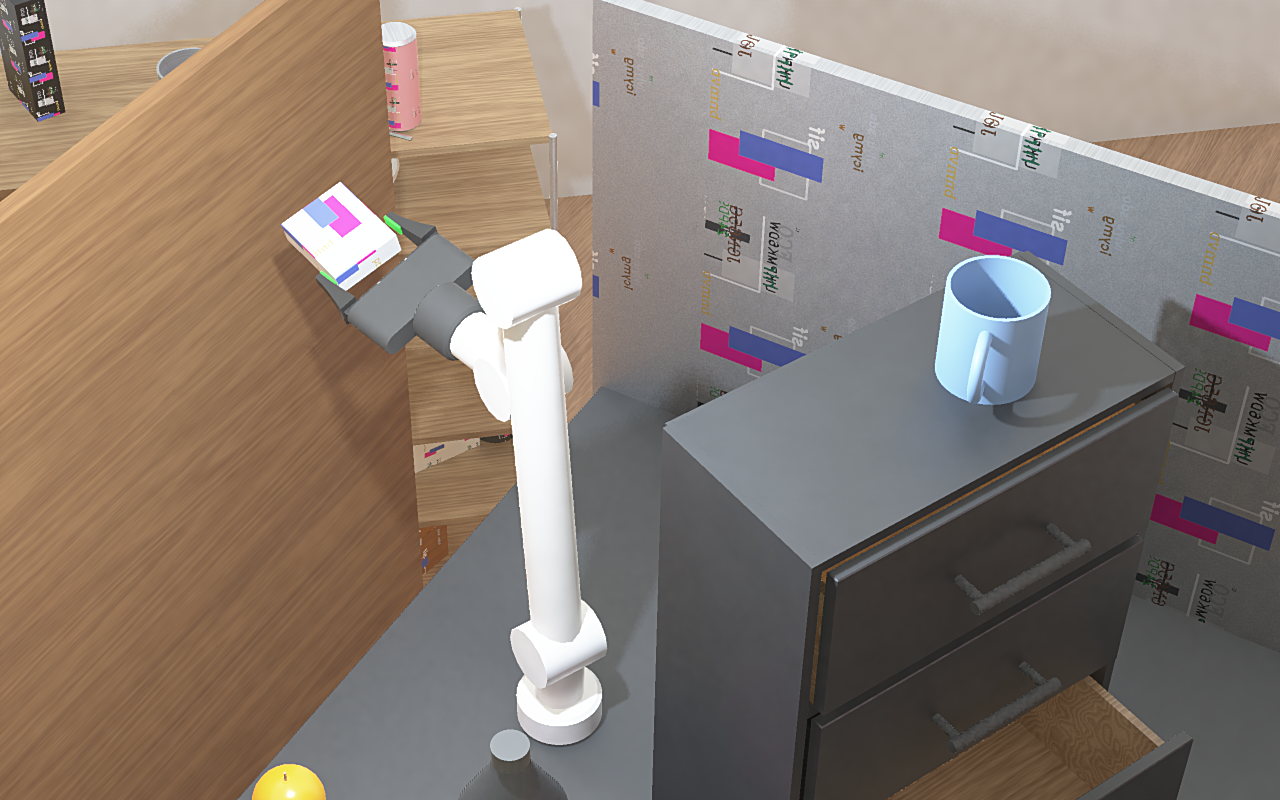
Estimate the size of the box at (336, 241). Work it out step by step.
Actual span ~ 7.5 cm
Edges: (314, 265), (368, 209)
Span in pixels = sqrt((368 - 314)**2 + (265 - 209)**2) = 78 px
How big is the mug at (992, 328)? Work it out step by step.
Actual span ~ 11.3 cm
Edges: (982, 403), (1003, 256)
Span in pixels = sqrt((1003 - 982)**2 + (403 - 256)**2) = 148 px
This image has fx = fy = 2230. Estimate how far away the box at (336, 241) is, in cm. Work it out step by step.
Distance from the camera = focal length * actual span / span in pixels = 2230 * 7.5 / 78 = 214.4 cm
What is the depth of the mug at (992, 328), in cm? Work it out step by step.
Distance from the camera = focal length * actual span / span in pixels = 2230 * 11.3 / 148 = 170.3 cm
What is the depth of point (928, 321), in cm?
176.4
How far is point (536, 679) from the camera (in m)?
2.02
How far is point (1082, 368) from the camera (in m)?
1.72
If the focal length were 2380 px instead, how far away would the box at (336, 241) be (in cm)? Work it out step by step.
Distance from the camera = focal length * actual span / span in pixels = 2380 * 7.5 / 78 = 228.8 cm
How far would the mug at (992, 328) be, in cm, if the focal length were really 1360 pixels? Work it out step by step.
Distance from the camera = focal length * actual span / span in pixels = 1360 * 11.3 / 148 = 103.8 cm
